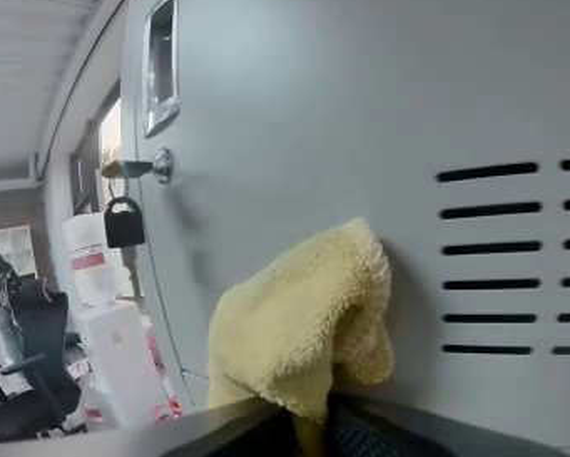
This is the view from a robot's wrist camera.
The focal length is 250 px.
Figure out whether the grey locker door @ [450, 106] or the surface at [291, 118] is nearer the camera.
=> Going with the grey locker door @ [450, 106].
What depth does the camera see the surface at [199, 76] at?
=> About 5.0 inches from the camera.
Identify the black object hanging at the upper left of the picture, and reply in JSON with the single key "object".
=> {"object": "padlock"}
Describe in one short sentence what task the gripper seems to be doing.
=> The gripper seems to be wiping a grey metal locker with a yellow cloth.
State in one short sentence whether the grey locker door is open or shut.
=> The grey locker door appears to be shut.
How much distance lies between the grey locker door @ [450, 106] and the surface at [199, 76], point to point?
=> Just about 4.7 inches.
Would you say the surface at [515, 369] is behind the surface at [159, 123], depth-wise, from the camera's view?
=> No
